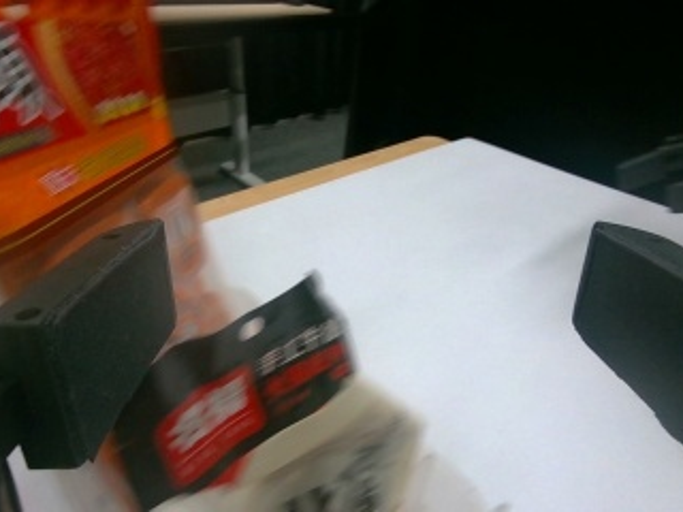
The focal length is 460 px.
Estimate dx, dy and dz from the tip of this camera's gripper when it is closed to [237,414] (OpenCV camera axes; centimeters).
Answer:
(-5.3, 6.2, 7.6)

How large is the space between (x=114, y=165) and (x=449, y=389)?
0.257 meters

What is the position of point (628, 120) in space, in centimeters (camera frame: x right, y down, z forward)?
(57.1, -27.0, 91.0)

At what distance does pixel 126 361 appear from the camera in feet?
0.257

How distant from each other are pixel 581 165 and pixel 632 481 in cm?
89.4

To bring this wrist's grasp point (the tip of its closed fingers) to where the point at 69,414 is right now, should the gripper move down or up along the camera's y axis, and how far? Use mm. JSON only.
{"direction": "down", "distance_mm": 20}

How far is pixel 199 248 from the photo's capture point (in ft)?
0.896

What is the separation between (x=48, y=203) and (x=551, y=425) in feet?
1.036

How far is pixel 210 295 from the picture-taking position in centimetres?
28.4

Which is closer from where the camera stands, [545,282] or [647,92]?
[545,282]

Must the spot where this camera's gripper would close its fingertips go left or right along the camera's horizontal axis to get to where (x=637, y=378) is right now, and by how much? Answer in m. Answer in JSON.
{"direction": "right", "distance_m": 0.041}

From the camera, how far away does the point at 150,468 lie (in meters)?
0.162

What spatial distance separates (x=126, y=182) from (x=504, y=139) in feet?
3.966

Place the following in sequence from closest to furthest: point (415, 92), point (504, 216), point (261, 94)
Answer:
point (504, 216) < point (415, 92) < point (261, 94)

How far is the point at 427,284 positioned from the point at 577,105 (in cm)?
82.7

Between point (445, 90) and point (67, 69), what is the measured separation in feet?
4.682

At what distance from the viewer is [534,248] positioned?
50.0 centimetres

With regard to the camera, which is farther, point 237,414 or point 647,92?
point 647,92

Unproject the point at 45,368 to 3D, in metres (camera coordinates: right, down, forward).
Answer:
(-0.039, 0.015, 0.061)

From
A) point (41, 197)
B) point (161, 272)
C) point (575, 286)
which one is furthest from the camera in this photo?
point (575, 286)

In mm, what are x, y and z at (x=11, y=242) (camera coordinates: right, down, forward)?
(-101, -4, 142)

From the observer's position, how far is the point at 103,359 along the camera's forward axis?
0.072 m

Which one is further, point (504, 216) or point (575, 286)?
point (504, 216)

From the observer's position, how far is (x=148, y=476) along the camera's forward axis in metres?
0.162

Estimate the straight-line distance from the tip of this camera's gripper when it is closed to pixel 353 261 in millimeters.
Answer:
347

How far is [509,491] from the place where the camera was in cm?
27.1

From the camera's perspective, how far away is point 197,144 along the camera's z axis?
7.672 feet
